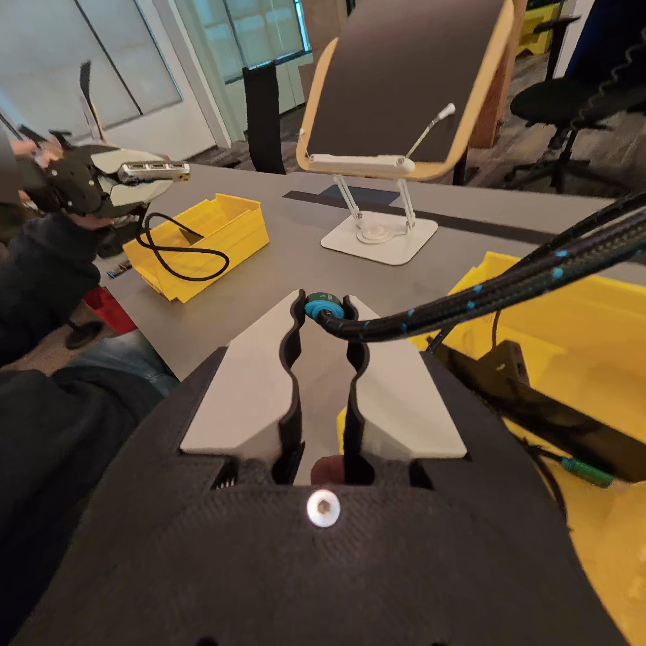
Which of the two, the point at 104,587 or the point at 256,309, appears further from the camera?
the point at 256,309

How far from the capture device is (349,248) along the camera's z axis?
1.964 ft

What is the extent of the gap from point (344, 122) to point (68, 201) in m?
0.46

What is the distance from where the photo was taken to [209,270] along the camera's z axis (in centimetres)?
61.3

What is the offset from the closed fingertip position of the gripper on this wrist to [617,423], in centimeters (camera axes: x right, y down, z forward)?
(29.6, 11.6, 12.0)

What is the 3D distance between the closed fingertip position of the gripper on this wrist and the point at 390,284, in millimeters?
369

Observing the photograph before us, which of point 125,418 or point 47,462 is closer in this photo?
point 47,462

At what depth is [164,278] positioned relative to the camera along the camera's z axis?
1.789ft

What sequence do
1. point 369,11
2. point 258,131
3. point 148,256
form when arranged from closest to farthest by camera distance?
point 369,11
point 148,256
point 258,131

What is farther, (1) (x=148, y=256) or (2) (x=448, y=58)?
(1) (x=148, y=256)

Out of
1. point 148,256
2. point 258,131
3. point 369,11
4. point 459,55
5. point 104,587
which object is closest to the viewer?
point 104,587

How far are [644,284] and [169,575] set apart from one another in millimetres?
581

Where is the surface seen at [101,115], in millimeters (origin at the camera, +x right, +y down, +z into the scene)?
(-3154, -2953, 3852)

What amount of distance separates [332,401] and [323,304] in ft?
0.88

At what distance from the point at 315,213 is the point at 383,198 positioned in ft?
0.62

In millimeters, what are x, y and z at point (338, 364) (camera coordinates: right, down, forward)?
(23, 61, 404)

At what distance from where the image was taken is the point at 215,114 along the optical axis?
4475 millimetres

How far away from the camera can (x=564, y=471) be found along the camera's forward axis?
25.7 centimetres

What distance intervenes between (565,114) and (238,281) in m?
1.68

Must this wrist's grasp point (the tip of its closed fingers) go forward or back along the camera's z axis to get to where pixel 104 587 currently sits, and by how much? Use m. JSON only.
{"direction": "back", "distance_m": 0.112}

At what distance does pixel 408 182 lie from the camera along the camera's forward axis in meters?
0.76

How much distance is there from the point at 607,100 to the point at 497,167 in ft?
3.46

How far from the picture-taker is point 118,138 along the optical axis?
13.209ft

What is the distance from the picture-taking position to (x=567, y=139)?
1404 mm

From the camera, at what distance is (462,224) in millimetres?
569

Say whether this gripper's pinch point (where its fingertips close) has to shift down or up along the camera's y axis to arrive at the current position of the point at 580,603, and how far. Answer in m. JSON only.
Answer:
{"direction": "down", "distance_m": 0.059}

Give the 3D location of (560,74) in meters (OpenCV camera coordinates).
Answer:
(1.997, -2.090, 2.277)
